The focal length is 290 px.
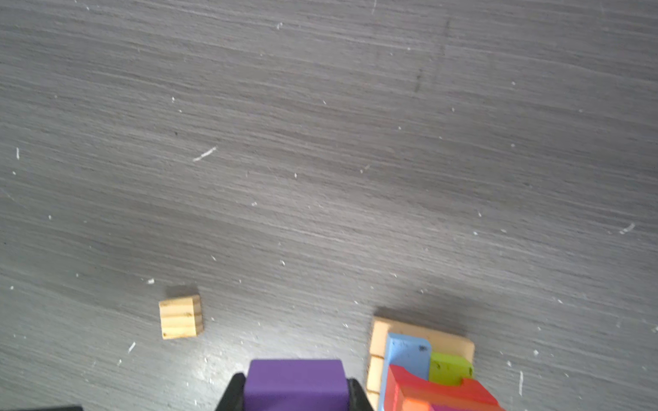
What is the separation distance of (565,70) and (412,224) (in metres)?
0.17

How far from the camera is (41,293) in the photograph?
9.53 inches

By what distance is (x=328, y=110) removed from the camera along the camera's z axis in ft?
0.83

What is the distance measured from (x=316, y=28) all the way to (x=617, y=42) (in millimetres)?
237

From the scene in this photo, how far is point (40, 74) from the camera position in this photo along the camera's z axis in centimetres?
26.1

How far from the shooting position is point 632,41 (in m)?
0.25

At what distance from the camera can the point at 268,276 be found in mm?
240

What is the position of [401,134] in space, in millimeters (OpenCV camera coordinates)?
(59, -54, 250)

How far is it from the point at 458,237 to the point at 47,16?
42.1 cm

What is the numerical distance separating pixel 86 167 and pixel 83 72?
0.277 feet

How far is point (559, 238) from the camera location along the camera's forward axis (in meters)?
0.24

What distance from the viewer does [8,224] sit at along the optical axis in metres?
0.25

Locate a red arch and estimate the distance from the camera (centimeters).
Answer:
(406, 379), 18.4 centimeters

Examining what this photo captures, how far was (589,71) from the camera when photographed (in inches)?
9.94

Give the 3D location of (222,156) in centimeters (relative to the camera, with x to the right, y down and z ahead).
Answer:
(-9.5, -4.0, 25.1)
